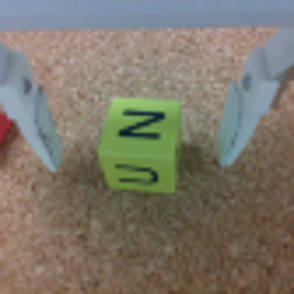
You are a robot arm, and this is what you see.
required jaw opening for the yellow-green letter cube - 4 centimetres.
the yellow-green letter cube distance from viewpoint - 17 centimetres.
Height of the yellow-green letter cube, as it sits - 4 centimetres.
